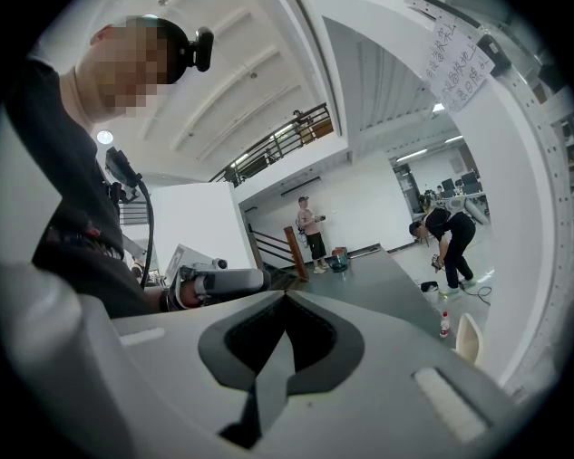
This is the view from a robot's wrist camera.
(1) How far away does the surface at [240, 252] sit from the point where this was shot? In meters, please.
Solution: 1.662 m
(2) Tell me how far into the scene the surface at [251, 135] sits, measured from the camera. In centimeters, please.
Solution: 528.6 cm
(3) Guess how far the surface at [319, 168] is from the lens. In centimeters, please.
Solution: 351.2 cm
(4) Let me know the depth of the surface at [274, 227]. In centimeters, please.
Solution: 437.4 cm
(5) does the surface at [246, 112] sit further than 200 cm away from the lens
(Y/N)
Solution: Y
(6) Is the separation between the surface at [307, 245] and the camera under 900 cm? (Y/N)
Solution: Y
